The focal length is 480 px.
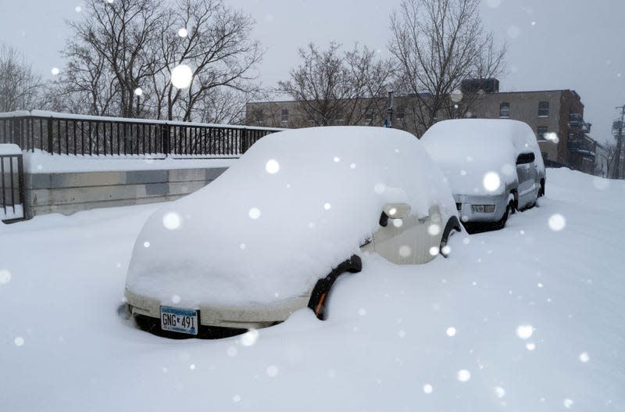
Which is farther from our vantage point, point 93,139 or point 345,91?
point 345,91

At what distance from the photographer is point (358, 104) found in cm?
3453

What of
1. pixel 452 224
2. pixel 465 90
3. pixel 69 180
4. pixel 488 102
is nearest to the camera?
pixel 452 224

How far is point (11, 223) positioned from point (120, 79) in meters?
21.2

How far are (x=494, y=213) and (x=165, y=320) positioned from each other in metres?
5.70

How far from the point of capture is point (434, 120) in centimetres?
2408

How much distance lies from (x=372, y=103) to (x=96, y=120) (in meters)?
23.8

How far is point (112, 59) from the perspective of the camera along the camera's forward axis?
26297 millimetres

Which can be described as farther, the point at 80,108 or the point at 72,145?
the point at 80,108

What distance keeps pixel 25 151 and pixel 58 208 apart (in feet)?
3.43

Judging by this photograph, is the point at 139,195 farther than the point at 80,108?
No

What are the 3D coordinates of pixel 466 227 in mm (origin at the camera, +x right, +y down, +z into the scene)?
(2462, 337, 7715)

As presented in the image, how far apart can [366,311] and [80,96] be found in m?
28.8

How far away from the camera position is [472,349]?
3061 millimetres

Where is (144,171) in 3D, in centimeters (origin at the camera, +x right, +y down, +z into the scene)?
(-321, -66, 922)

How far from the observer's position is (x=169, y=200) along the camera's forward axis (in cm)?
984

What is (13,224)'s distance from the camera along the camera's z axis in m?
7.07

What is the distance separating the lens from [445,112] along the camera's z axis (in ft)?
82.0

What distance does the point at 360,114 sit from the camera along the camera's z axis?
3112 centimetres

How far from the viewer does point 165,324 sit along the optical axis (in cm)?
320

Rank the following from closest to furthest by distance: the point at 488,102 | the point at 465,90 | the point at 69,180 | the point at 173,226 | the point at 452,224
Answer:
the point at 173,226 < the point at 452,224 < the point at 69,180 < the point at 465,90 < the point at 488,102

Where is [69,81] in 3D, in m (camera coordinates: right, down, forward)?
(-12.98, -6.65, 25.88)

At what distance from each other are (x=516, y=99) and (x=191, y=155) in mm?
46889
